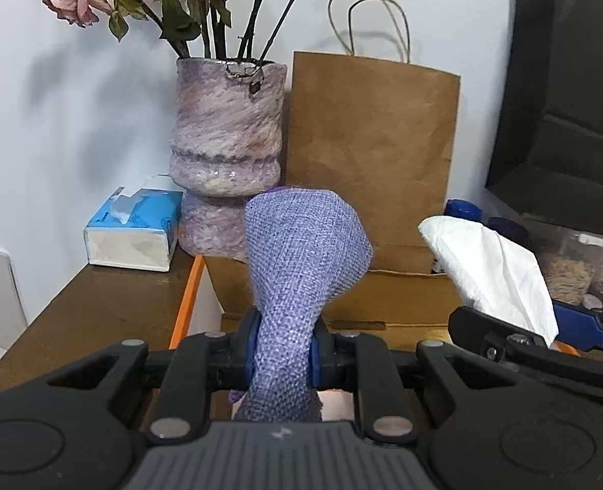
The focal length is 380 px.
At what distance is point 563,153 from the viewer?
36.6 cm

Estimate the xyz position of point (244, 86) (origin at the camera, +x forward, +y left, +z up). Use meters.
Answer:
(0.354, 0.056, 0.159)

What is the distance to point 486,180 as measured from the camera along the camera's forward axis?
0.500m

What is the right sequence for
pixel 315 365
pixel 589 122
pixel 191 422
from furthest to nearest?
pixel 589 122 → pixel 315 365 → pixel 191 422

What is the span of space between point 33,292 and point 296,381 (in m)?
0.808

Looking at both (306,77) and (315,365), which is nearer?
(315,365)

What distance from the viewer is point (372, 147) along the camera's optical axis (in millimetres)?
422

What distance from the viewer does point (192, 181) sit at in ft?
1.295

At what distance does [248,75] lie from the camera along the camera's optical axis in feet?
1.133

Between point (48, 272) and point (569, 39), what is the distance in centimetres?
93.4

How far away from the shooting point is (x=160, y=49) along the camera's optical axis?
17.69 inches

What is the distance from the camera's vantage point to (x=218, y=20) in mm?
313

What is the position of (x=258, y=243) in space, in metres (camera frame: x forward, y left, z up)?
(0.160, 0.018, 0.001)

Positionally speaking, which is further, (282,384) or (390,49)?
(390,49)

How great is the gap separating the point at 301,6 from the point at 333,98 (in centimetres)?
13.9

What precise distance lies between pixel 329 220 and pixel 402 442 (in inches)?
4.84

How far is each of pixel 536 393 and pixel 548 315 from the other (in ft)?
0.378

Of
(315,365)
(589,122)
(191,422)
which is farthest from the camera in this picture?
(589,122)

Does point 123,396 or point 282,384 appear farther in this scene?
point 282,384

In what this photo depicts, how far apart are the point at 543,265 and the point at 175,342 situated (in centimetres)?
48.7

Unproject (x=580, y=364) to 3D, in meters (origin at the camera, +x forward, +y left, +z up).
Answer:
(0.080, -0.077, -0.034)

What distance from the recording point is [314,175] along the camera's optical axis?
1.492ft

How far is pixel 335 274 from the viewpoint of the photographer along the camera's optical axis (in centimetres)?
15.3
